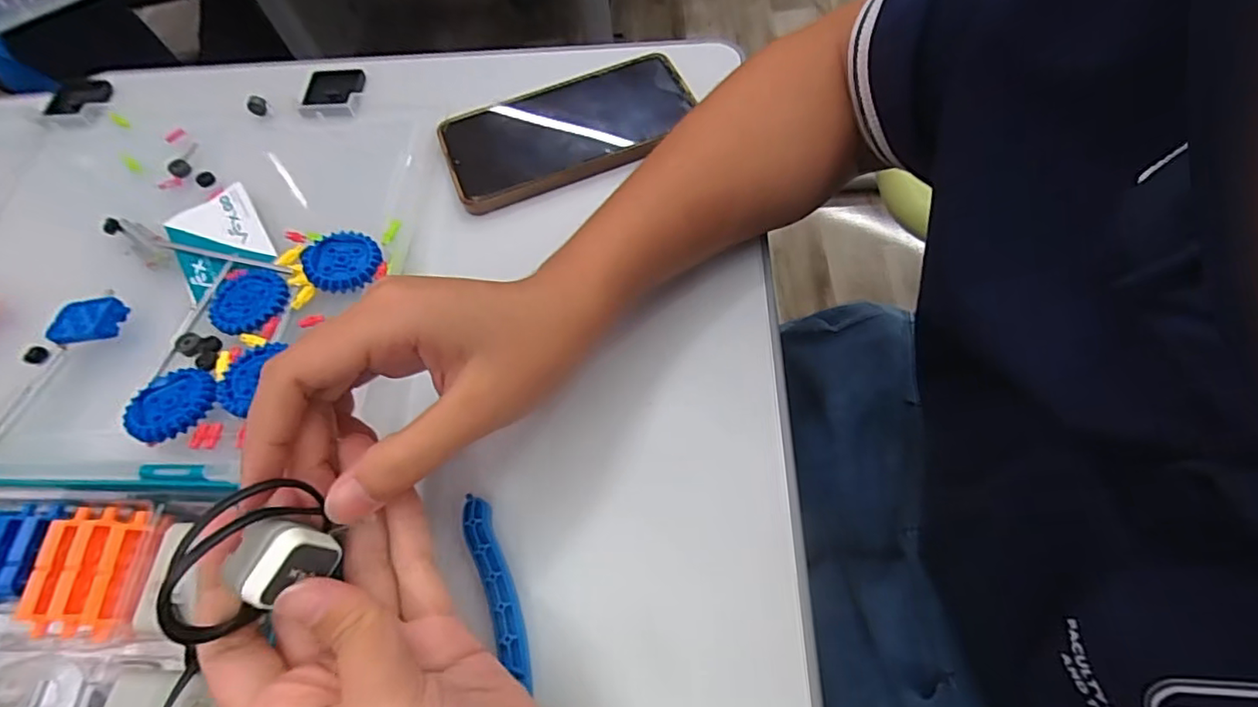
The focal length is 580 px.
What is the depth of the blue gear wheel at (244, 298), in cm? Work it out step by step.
Opposite edges: (210, 303), (289, 303)
Physical size across the view ≈ 4.2 cm
Size in pixels = 289 - 210 = 79 px
Distance from the camera = focal length × physical size / size in pixels = 580 × 4.2 / 79 = 30.8 cm
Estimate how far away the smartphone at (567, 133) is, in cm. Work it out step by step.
Opposite edges: (450, 172), (690, 91)
Physical size across the view ≈ 16.1 cm
Size in pixels = √((690 - 450)² + (172 - 91)²) = 253 px
Distance from the camera = focal length × physical size / size in pixels = 580 × 16.1 / 253 = 36.9 cm
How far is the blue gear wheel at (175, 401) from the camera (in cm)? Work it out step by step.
Opposite edges: (129, 435), (211, 375)
Physical size across the view ≈ 4.8 cm
Size in pixels = √((211 - 129)² + (435 - 375)²) = 102 px
Distance from the camera = focal length × physical size / size in pixels = 580 × 4.8 / 102 = 27.3 cm
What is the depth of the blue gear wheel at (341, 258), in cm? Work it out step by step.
Opposite edges: (300, 261), (383, 261)
Physical size across the view ≈ 4.5 cm
Size in pixels = 383 - 300 = 83 px
Distance from the camera = focal length × physical size / size in pixels = 580 × 4.5 / 83 = 31.4 cm
